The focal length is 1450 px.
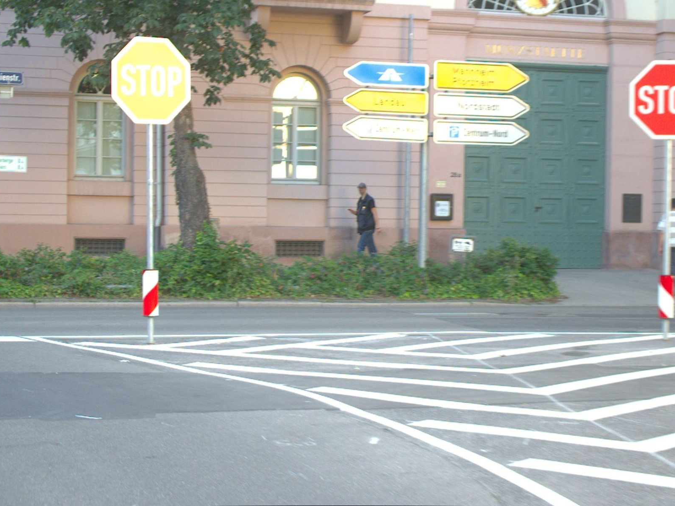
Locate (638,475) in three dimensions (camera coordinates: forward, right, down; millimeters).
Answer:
(8202, 1707, 1255)

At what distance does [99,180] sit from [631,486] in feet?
74.4

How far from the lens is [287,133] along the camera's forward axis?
30171mm

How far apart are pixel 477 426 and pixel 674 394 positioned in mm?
2496

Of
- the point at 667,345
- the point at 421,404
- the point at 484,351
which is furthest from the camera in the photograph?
the point at 667,345

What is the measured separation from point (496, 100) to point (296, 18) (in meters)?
5.95

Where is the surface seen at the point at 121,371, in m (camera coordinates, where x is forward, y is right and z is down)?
(12.82, -1.92, 1.04)

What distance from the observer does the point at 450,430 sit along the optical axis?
9.88 metres

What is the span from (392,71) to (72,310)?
7936 millimetres

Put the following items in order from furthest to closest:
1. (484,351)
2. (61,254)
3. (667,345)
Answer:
(61,254) > (667,345) > (484,351)

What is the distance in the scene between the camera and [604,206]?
32342 millimetres

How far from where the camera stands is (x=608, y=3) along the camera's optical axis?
32.3 m

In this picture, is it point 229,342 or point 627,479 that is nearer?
point 627,479

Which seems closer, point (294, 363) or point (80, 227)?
point (294, 363)

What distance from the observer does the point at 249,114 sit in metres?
29.5

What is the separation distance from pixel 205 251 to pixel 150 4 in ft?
13.5

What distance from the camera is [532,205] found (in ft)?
105

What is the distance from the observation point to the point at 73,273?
953 inches

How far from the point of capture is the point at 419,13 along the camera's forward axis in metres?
30.2

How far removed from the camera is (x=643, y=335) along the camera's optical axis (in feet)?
55.9

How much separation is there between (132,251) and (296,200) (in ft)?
17.7

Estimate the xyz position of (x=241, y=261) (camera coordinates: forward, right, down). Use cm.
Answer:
(2383, -159, 13)
